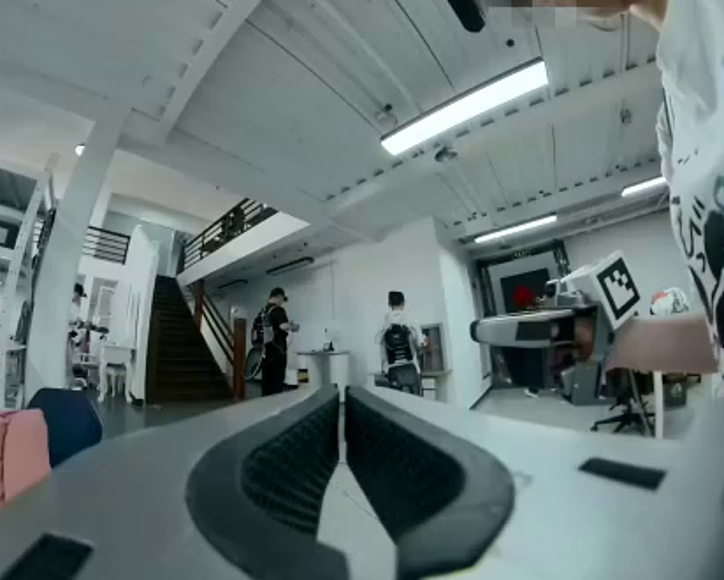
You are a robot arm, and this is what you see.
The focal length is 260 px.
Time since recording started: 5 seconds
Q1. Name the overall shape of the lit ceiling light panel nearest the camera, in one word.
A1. Rectangular

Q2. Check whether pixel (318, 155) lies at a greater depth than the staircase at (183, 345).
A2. no

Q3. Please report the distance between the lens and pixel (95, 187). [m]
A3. approximately 1.21m

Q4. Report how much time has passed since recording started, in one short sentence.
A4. 5 seconds have passed since recording started.

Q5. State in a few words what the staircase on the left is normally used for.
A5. Walking between floors

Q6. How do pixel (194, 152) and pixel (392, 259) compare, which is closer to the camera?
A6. pixel (194, 152)

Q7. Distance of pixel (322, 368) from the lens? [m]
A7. approximately 4.27m

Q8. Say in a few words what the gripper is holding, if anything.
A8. Nothing

